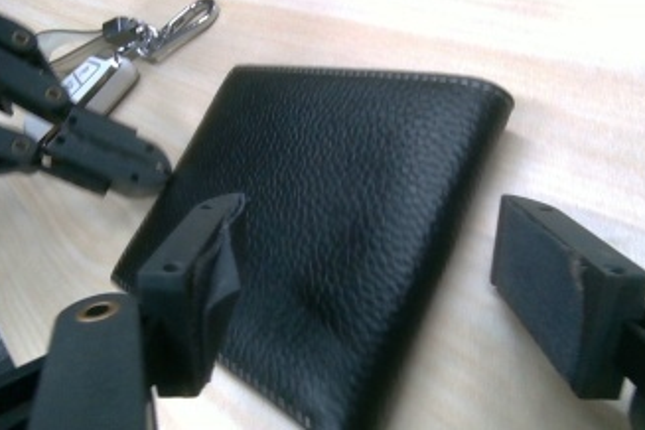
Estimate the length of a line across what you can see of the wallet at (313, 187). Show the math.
True size ≈ 10.2 cm
Edge pixels: (235, 372), (364, 71)
Size in the image = √((364 - 235)² + (372 - 71)²) = 327 px
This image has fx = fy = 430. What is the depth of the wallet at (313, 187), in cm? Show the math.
Depth = focal length · true size / size in the image = 430 · 10.2 / 327 = 13.4 cm
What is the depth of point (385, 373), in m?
0.107
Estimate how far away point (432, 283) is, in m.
0.113
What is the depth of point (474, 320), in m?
0.111
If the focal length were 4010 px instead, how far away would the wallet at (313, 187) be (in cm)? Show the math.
Depth = focal length · true size / size in the image = 4010 · 10.2 / 327 = 125.1 cm
